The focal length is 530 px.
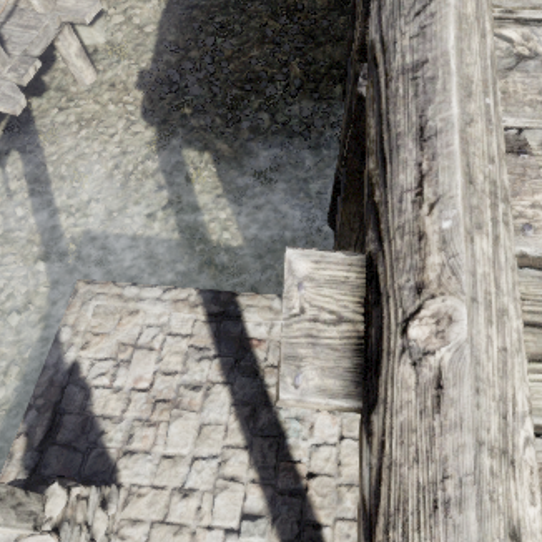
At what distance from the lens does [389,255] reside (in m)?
1.35

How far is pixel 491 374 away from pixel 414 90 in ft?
2.54

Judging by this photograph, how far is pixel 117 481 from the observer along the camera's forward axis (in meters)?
6.55

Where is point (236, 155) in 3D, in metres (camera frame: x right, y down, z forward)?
(-0.58, -2.16, 9.63)

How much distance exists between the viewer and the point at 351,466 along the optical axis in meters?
6.36

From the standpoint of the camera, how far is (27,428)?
22.3 feet

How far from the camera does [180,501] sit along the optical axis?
6395 millimetres

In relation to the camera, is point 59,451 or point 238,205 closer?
point 59,451

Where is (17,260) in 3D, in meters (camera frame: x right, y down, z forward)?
(-4.13, -0.28, 9.49)

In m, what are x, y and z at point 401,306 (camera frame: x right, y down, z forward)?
(0.32, 0.08, 1.27)

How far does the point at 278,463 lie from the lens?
6.46m

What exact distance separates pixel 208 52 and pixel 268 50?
47.0 inches

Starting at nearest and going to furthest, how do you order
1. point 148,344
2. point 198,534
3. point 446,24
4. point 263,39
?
point 446,24 < point 198,534 < point 148,344 < point 263,39

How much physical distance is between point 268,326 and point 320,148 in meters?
3.81

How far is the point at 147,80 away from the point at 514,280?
10.3 m

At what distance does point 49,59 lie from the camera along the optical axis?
35.7 feet

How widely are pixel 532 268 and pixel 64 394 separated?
662 cm

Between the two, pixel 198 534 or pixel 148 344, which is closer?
pixel 198 534

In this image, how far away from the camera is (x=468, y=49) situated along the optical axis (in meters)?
1.40

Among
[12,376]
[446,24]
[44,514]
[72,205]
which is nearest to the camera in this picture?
[446,24]

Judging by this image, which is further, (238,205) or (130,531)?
(238,205)

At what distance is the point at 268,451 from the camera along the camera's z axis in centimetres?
652

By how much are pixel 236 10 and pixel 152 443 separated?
8.42 meters
